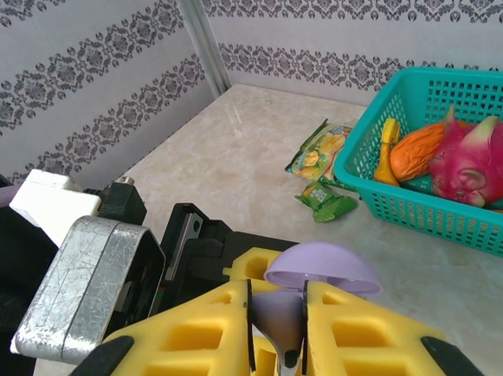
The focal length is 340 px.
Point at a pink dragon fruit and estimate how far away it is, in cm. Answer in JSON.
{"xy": [478, 166], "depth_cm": 37.7}
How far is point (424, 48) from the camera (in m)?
0.524
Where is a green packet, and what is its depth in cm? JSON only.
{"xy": [327, 205], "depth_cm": 48.2}
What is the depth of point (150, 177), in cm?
66.5
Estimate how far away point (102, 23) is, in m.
0.638
